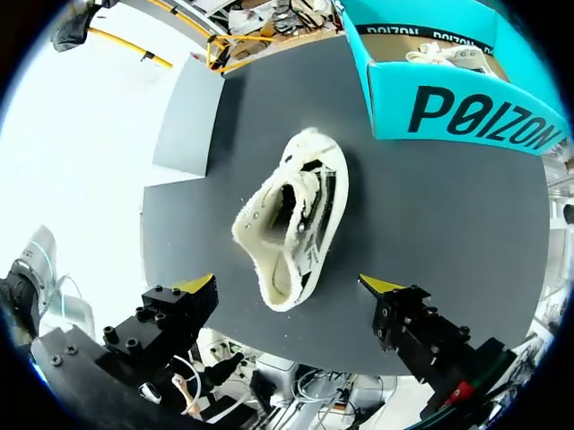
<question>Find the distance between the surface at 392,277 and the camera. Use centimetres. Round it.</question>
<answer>Roughly 23cm</answer>
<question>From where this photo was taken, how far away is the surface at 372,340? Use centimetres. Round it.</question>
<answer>Roughly 23cm</answer>
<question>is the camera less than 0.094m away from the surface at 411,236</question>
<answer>No</answer>
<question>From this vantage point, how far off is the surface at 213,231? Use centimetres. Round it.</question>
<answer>Roughly 38cm</answer>
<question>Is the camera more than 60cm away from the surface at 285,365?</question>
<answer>Yes</answer>
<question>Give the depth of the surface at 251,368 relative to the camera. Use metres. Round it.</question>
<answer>Roughly 1.13m</answer>
